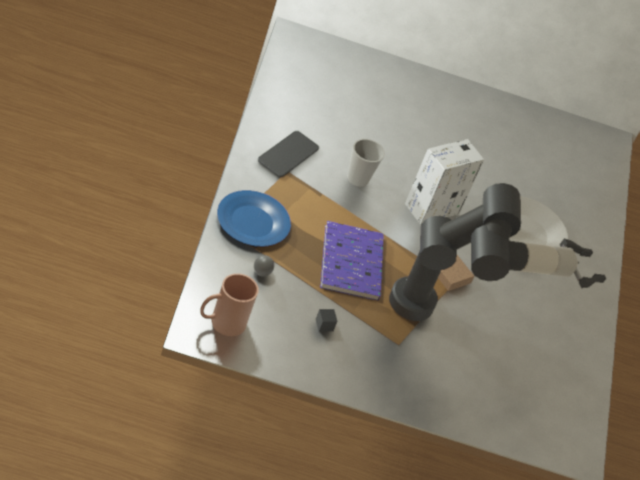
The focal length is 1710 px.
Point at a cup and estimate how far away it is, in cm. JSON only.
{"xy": [364, 161], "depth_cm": 363.5}
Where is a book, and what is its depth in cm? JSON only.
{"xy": [352, 261], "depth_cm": 351.9}
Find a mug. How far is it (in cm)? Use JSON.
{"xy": [232, 304], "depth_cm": 325.7}
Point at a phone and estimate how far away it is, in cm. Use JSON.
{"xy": [288, 153], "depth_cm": 370.0}
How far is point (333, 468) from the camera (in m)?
4.234
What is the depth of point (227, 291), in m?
3.324
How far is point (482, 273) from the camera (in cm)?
324.1
